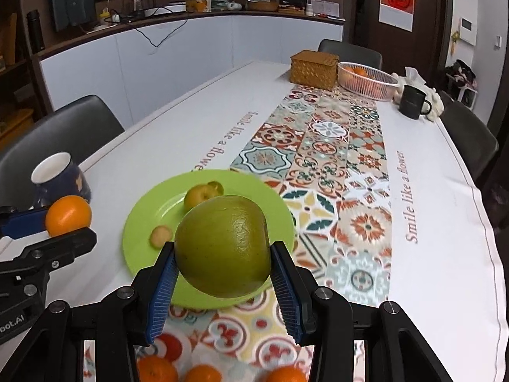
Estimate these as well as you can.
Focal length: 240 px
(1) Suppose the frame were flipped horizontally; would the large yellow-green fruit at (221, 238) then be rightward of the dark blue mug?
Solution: no
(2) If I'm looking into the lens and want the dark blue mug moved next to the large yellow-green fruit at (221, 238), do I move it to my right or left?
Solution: left
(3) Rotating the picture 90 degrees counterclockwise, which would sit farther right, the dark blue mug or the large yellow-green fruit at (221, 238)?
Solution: the large yellow-green fruit
